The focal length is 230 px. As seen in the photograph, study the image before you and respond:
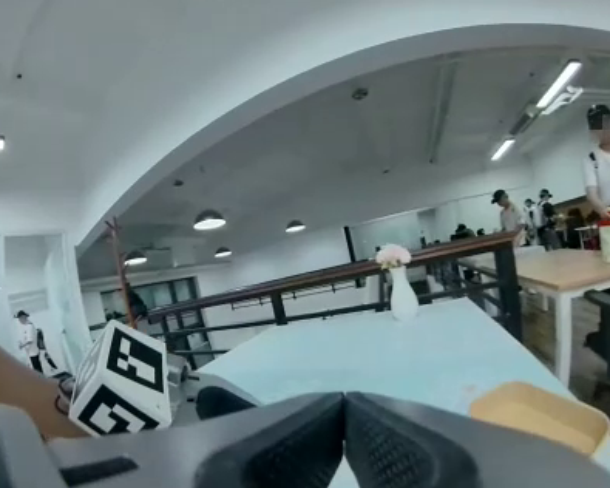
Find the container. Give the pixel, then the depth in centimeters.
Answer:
(539, 419), 15.4 centimeters

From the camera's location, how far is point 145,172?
1.868 metres

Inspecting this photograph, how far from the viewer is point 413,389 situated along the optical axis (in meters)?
0.352

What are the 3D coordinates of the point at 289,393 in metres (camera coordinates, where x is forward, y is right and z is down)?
(0.472, -0.045, 0.338)

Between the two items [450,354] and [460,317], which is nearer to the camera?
[450,354]

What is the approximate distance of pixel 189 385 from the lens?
211mm

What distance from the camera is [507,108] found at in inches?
126.03

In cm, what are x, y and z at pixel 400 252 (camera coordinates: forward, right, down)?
(75.4, 32.7, 2.5)

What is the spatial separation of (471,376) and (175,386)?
18.52 inches

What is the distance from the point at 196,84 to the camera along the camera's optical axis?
1.664 meters

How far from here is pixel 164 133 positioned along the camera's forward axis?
178.8 cm

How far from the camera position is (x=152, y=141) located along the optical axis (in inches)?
73.76

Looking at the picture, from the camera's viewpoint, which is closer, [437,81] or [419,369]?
[419,369]

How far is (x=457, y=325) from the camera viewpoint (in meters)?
0.573

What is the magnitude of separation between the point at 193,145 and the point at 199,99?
13.78 inches

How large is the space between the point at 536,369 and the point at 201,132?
2.031 m

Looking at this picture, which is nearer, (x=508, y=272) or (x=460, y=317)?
(x=460, y=317)

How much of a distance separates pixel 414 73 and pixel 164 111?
3135mm
